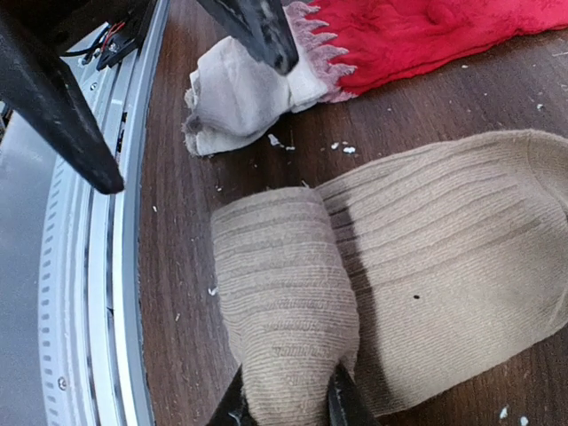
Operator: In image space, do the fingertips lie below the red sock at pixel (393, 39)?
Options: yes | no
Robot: yes
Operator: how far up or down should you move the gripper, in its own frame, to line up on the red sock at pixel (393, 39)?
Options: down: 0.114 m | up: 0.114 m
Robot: up: 0.114 m
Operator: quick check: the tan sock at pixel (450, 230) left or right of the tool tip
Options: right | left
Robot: right
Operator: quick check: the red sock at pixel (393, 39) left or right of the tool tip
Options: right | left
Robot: right
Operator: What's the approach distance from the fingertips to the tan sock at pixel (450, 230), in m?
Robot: 0.017 m
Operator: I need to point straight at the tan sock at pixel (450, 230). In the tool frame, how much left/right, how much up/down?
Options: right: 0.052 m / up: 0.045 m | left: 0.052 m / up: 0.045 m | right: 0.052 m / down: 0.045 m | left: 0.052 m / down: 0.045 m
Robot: right: 0.052 m / up: 0.045 m
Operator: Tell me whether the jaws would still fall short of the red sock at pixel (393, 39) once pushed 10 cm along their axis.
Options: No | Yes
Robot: No
